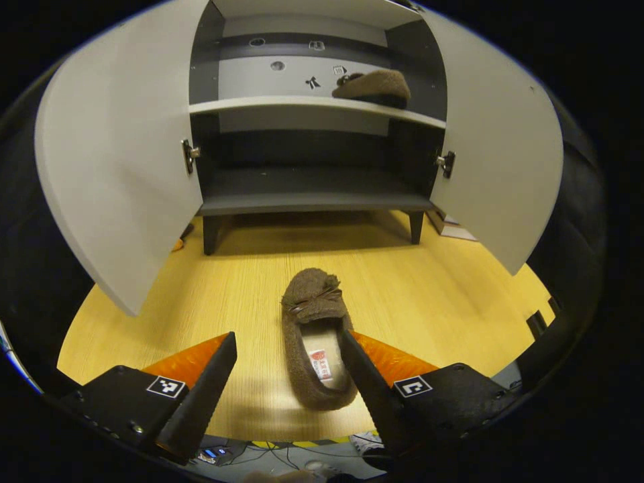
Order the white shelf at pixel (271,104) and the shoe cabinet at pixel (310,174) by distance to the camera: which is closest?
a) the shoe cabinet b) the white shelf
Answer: b
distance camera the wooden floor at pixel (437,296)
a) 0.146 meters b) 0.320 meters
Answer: b
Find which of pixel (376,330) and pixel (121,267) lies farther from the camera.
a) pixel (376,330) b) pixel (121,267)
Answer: a
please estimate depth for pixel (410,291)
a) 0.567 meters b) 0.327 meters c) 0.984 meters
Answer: b
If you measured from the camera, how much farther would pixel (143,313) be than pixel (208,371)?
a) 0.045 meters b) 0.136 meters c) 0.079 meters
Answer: b
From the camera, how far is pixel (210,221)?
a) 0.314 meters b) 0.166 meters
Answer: a
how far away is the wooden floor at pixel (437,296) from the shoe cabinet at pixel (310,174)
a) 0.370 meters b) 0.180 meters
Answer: a
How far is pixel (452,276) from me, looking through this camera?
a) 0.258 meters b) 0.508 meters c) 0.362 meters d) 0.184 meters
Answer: c
